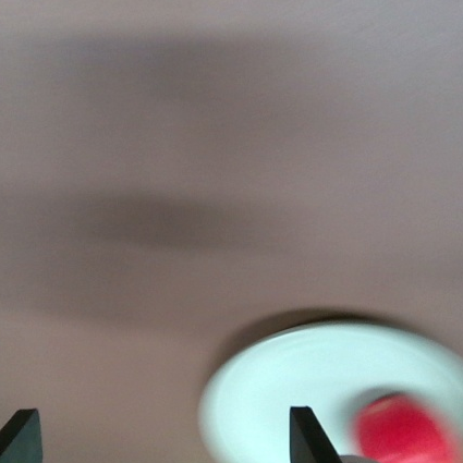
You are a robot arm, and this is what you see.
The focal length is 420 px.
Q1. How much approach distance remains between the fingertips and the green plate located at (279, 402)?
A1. 210 mm

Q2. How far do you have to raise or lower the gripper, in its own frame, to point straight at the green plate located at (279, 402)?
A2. 95 mm down

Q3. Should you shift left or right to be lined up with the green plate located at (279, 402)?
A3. right

